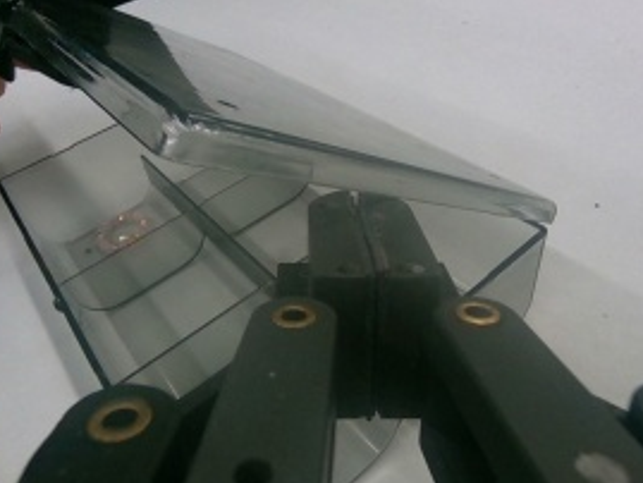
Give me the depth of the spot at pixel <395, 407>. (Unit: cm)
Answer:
8.5cm.
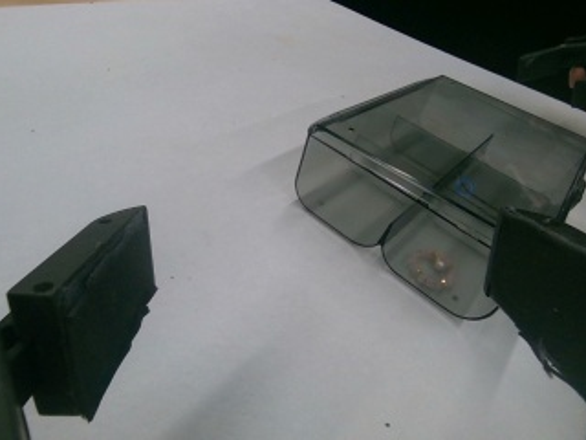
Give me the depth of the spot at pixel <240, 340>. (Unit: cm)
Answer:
16.0cm.
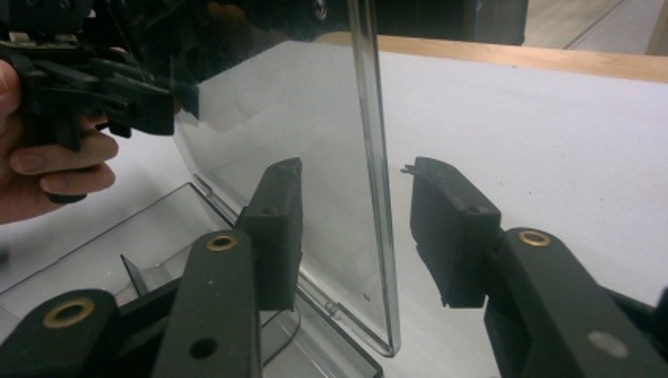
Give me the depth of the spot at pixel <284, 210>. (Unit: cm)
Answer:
7.7cm.
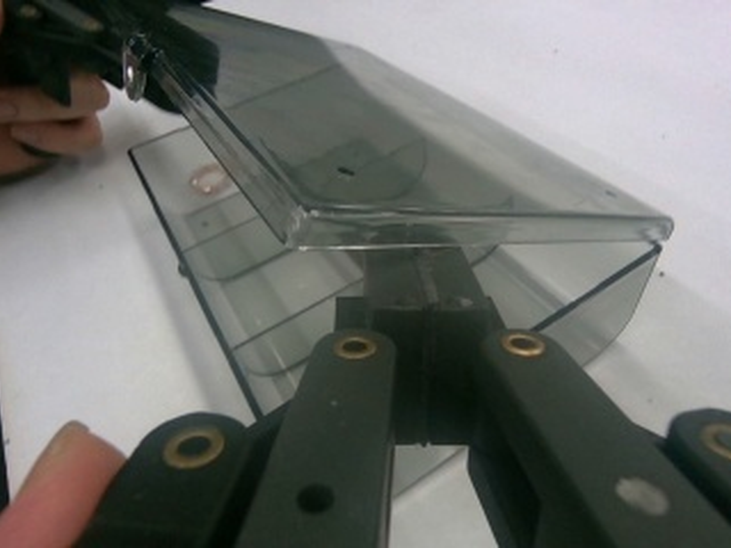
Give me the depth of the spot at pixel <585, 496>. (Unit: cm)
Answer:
4.8cm.
